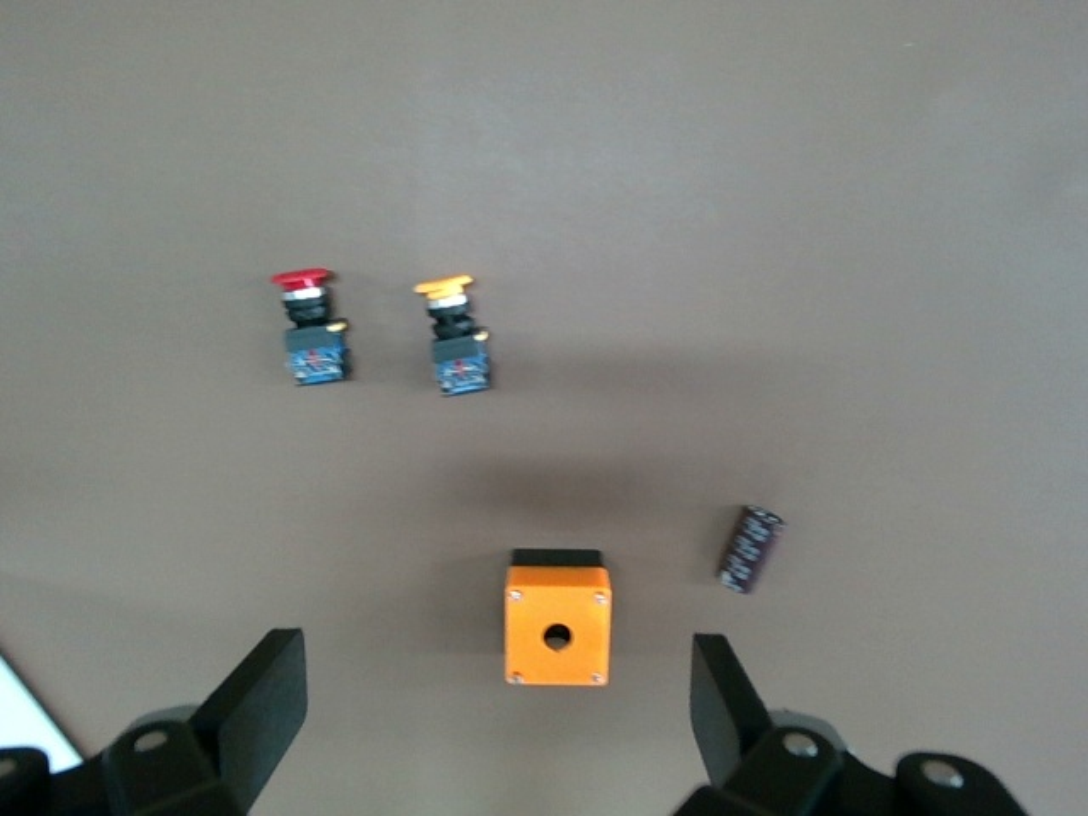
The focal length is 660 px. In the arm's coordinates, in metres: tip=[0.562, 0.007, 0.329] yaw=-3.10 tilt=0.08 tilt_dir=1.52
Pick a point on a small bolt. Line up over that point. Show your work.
Small bolt: pixel (939, 772)
Going straight down, the gripper lands at: (532, 403)
Offset right in the image ≈ 0.068 m
Offset up in the image ≈ 0.020 m (as if seen from straight overhead; perspective puts the point's pixel below the landing spot)
Image right, in the arm's axes = (cos(yaw), sin(yaw)) = (cos(-3.10), sin(-3.10)) = (-0.999, -0.042)
Image up, in the arm's axes = (-sin(yaw), cos(yaw)) = (0.042, -0.999)
Move = offset right × image right + offset up × image up = 0.068 × (-0.999, -0.042) + 0.020 × (0.042, -0.999) = (-0.067, -0.023) m
Goal = tip + move = (0.562, 0.007) + (-0.067, -0.023) = (0.495, -0.016) m
Length of the move = √((-0.067)² + (-0.023)²) = 0.071 m
Lined up to begin with (within 0.02 m)? 0.071 ≥ 0.02, so no
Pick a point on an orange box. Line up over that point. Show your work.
Orange box: pixel (556, 604)
Going straight down, the gripper lands at: (532, 403)
Offset right in the image ≈ 0.016 m
Offset up in the image ≈ -0.133 m
Image right, in the arm's axes = (cos(yaw), sin(yaw)) = (cos(-3.10), sin(-3.10)) = (-0.999, -0.042)
Image up, in the arm's axes = (-sin(yaw), cos(yaw)) = (0.042, -0.999)
Move = offset right × image right + offset up × image up = 0.016 × (-0.999, -0.042) + (-0.133) × (0.042, -0.999) = (-0.022, 0.132) m
Goal = tip + move = (0.562, 0.007) + (-0.022, 0.132) = (0.540, 0.139) m
Length of the move = √((-0.022)² + 0.132²) = 0.134 m
Lined up to begin with (within 0.02 m)? 0.134 ≥ 0.02, so no
